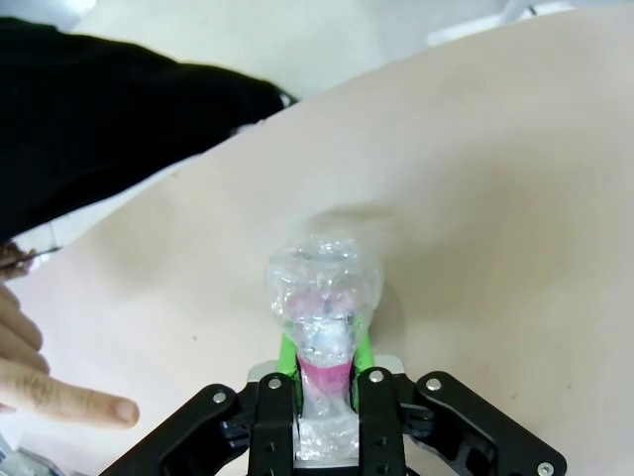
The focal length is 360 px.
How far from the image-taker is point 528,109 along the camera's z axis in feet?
0.419

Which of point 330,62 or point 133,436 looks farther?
point 330,62

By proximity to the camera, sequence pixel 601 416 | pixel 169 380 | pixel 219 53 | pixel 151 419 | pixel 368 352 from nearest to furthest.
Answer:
pixel 368 352
pixel 601 416
pixel 169 380
pixel 151 419
pixel 219 53

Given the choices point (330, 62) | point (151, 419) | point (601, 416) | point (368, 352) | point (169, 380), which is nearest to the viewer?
point (368, 352)

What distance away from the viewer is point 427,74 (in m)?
0.137

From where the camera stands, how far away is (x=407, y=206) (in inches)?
6.12

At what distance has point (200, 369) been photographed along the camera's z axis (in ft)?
0.723

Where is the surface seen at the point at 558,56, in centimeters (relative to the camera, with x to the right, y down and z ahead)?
(10.7, -8.4, 11.6)

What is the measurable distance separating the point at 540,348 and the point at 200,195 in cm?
19.4

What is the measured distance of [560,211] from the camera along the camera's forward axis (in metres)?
0.134

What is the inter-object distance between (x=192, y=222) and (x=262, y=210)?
4.4 cm

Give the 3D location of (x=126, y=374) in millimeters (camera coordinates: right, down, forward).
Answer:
(-151, 101, 251)

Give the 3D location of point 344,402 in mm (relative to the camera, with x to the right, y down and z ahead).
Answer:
(11, 55, 122)

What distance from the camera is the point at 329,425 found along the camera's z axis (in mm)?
116

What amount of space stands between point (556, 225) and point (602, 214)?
0.085ft

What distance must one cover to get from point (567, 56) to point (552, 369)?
0.153 meters

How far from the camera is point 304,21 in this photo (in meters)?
0.927

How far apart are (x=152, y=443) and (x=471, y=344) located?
0.480 feet

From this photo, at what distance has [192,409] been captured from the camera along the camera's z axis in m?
0.099

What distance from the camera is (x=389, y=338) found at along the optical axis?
0.574 feet

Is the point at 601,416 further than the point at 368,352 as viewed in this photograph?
Yes

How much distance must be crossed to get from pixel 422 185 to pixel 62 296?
288mm
